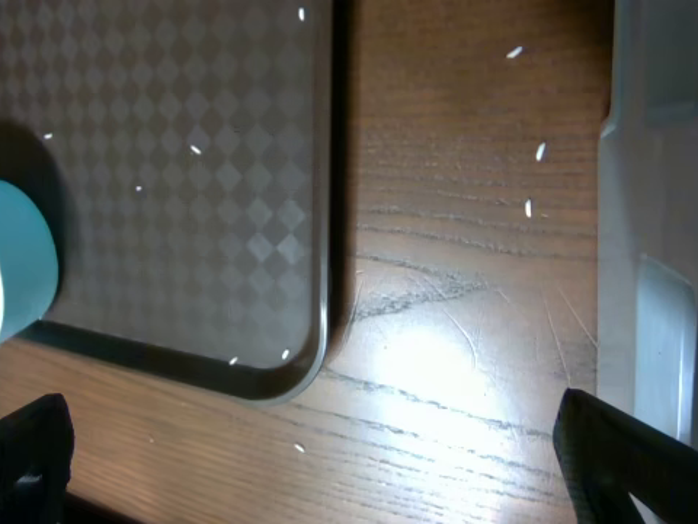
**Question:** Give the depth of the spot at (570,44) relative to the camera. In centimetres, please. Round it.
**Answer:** 18 cm

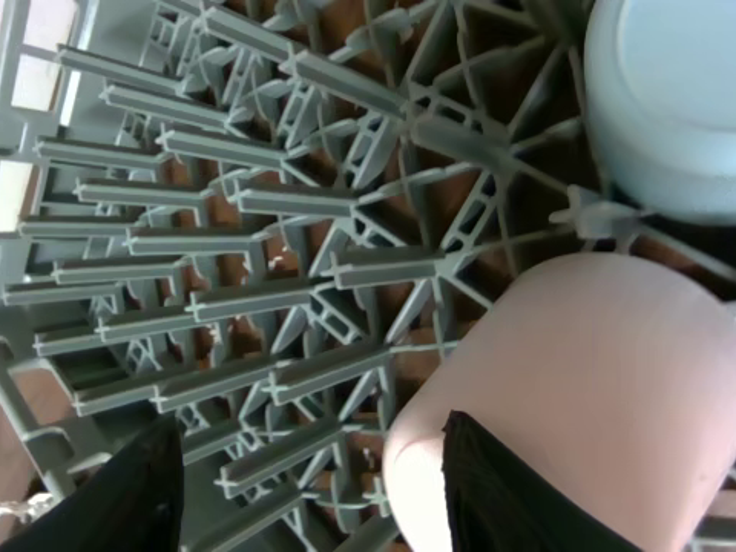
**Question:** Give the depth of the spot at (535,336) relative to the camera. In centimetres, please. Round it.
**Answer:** 13 cm

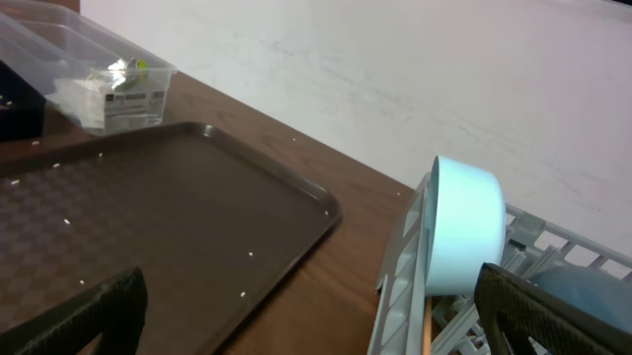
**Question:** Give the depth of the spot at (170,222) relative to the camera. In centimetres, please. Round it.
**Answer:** 34 cm

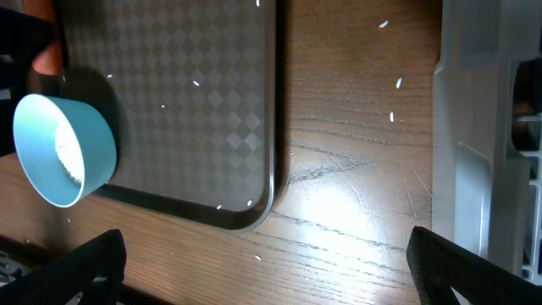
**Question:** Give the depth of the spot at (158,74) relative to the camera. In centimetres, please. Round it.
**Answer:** 26 cm

